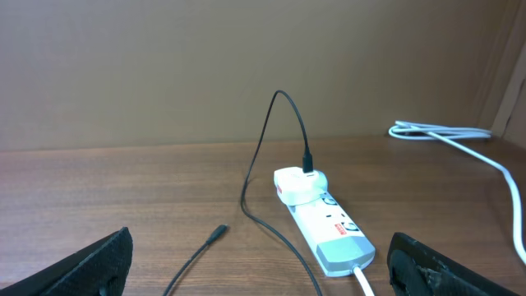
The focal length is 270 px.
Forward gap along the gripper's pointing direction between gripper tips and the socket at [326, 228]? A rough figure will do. 7 in.
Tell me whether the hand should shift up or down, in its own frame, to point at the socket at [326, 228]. Down.
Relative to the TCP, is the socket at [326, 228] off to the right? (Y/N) Y.
